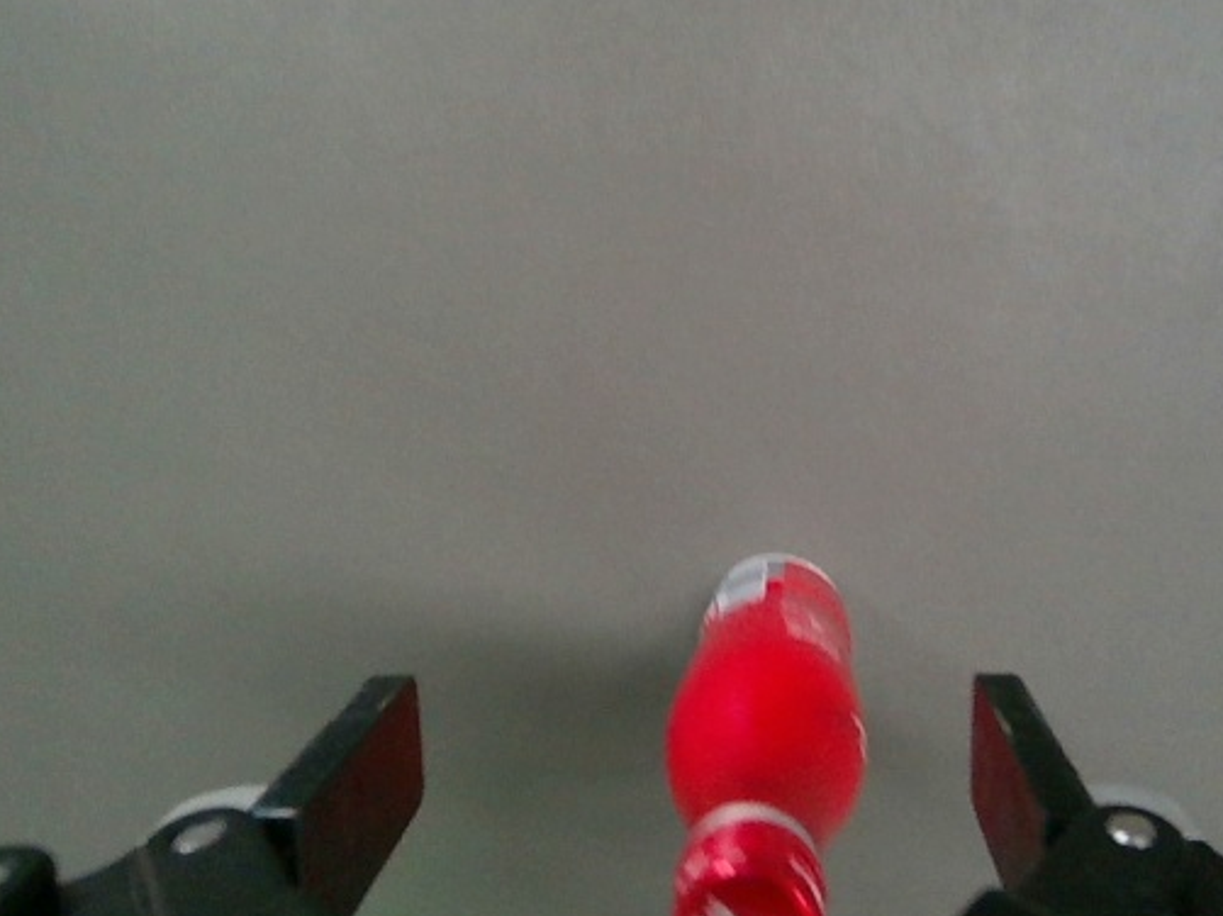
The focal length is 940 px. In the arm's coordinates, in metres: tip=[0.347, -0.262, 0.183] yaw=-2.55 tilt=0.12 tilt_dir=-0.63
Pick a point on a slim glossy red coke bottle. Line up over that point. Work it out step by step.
Slim glossy red coke bottle: at (763, 722)
Going straight down, the gripper lands at: (742, 503)
Error right in the picture ≈ 0.011 m
Error up in the picture ≈ -0.025 m
Picture right, in the arm's axes = (cos(yaw), sin(yaw)) = (cos(-2.55), sin(-2.55)) = (-0.830, -0.558)
Picture up, in the arm's axes = (-sin(yaw), cos(yaw)) = (0.558, -0.830)
Move = error right × picture right + error up × picture up = 0.011 × (-0.830, -0.558) + (-0.025) × (0.558, -0.830) = (-0.023, 0.015) m
Target = tip + move = (0.347, -0.262) + (-0.023, 0.015) = (0.324, -0.247) m
Length of the move = √((-0.023)² + 0.015²) = 0.027 m
Lined up before the move (within 0.02 m)? 0.027 ≥ 0.02, so no
